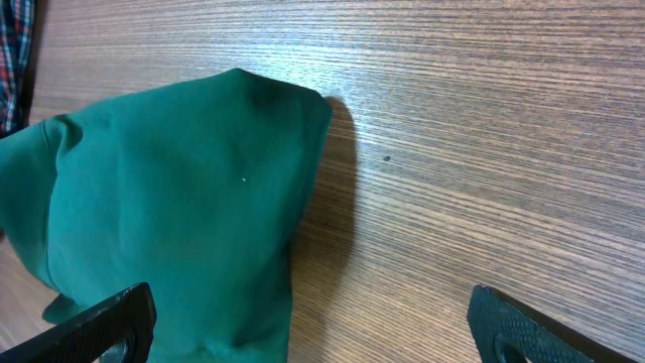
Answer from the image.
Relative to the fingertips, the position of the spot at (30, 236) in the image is higher.
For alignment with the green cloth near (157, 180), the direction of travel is left.
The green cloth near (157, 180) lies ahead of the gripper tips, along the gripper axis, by 3.8 in.
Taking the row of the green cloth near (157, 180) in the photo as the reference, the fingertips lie below it.
